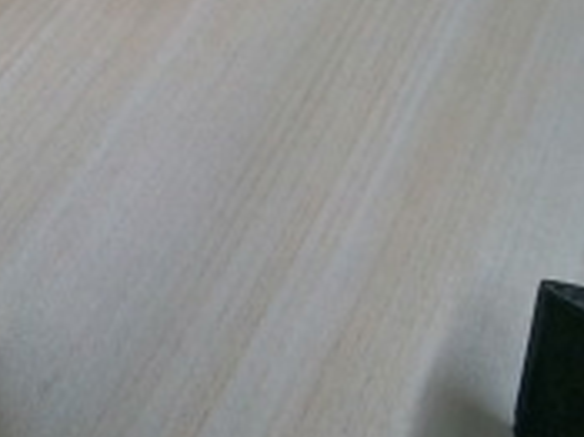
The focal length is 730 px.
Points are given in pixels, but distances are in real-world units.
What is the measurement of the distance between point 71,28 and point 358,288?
0.249 ft

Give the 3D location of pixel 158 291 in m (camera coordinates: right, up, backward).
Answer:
(-0.021, -0.012, -0.113)

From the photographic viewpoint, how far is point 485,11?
158 mm

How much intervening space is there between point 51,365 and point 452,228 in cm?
7.0

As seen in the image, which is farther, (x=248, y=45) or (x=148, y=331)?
(x=248, y=45)

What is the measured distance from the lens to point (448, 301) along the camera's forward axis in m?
0.120

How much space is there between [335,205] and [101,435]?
5.5cm

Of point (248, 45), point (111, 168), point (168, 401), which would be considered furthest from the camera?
point (248, 45)

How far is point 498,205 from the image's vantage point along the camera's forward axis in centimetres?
13.2

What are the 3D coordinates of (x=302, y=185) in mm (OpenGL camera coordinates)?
(1, 6, -128)

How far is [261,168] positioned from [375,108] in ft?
0.085

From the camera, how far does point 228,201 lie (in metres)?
0.124

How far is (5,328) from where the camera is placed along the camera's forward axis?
4.14 inches

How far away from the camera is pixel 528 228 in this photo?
5.13 inches

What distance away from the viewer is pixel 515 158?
0.138 meters

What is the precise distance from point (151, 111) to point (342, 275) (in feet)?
0.151

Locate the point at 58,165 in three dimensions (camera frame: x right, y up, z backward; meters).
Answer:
(-0.041, 0.009, -0.123)

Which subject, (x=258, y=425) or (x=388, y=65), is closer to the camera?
(x=258, y=425)

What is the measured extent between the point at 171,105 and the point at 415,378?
64mm

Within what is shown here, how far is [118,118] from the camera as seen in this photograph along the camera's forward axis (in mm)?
130

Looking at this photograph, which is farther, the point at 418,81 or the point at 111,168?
the point at 418,81

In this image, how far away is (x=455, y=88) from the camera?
14.5 cm

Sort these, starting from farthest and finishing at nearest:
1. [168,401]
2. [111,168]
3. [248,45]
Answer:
[248,45] > [111,168] > [168,401]
